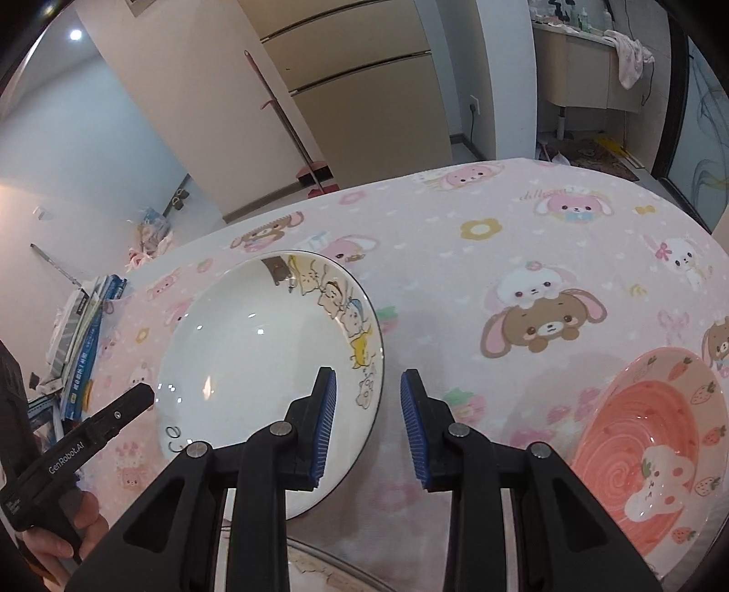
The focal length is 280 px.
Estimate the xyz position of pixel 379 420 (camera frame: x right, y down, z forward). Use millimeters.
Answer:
(10, 72, 162)

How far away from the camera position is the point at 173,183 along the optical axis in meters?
2.52

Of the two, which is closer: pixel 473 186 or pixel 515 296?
pixel 515 296

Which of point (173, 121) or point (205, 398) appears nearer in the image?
point (205, 398)

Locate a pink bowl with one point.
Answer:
(647, 460)

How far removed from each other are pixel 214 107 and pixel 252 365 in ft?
5.15

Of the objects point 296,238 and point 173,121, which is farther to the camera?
point 173,121

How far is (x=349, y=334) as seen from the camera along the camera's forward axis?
0.611ft

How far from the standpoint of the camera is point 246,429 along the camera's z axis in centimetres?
18.3

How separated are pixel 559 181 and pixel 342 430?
29.5 centimetres

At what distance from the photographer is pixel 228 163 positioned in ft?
4.55

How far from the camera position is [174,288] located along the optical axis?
31.3cm

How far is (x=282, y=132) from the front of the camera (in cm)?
126.9

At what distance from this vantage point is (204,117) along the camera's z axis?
3.614 ft

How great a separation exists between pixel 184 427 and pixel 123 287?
1.312 ft

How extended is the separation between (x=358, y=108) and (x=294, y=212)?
2.664 feet

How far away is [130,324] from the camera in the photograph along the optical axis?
319 millimetres

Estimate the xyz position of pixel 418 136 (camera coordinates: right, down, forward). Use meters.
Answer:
(0.222, -0.667, 0.957)
